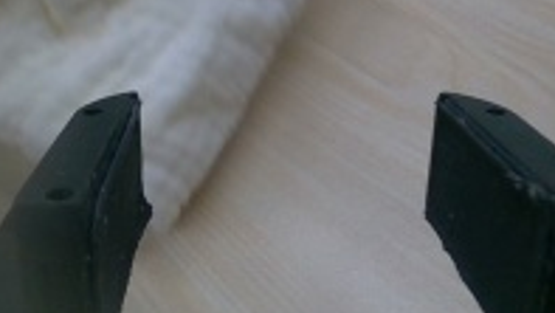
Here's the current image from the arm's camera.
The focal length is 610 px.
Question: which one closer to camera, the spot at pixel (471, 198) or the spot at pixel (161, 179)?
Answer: spot at pixel (471, 198)

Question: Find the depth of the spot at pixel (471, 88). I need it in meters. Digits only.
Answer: 0.198

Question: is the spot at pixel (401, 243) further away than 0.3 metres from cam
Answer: no

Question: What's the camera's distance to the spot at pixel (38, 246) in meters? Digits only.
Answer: 0.063

